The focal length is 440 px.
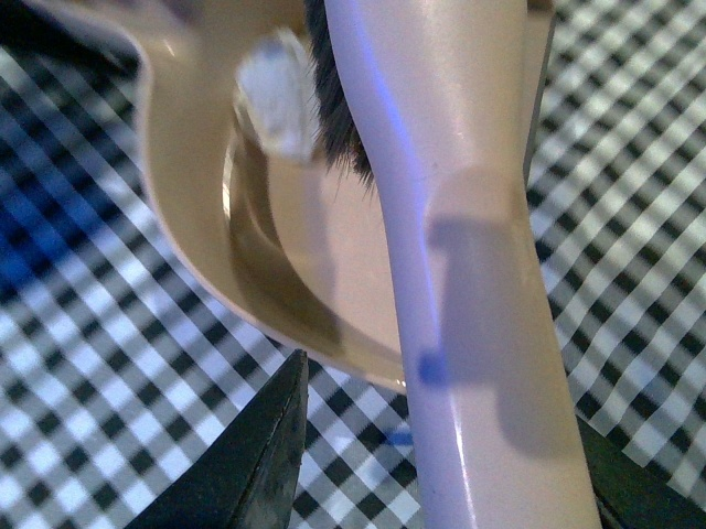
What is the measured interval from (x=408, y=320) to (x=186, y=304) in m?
0.149

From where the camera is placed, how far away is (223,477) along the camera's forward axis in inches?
2.61

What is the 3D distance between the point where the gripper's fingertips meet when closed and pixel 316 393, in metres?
0.102

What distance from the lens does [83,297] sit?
200 millimetres

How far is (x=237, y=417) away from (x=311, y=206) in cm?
14.1

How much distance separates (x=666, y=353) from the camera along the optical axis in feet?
0.674

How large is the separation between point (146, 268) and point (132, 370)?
4.7cm

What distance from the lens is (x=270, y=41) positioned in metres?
0.206

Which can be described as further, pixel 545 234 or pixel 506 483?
pixel 545 234

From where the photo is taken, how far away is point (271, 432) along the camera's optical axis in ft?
0.247

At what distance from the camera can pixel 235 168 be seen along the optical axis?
0.687 ft

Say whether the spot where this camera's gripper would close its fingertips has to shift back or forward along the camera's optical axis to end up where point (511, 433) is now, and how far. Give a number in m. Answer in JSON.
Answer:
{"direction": "back", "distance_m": 0.033}

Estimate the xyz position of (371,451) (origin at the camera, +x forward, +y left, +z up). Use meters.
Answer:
(0.191, -0.008, -0.079)

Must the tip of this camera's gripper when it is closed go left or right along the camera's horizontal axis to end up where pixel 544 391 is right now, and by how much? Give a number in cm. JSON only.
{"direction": "right", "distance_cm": 2.3}

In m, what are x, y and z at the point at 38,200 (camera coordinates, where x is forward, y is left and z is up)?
(0.207, 0.150, 0.033)

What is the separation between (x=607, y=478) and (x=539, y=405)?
22mm

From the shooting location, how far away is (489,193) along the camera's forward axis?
0.078 m

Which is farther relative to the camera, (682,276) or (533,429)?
(682,276)

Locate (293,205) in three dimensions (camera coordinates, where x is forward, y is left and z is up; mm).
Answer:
(208, 28, 30)

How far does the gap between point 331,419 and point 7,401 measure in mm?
142

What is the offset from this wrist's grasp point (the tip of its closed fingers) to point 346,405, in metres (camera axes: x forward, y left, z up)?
(0.094, 0.011, -0.038)

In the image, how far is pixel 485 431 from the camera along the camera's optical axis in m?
0.068

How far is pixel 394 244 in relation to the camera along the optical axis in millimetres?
84

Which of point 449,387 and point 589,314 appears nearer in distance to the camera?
point 449,387
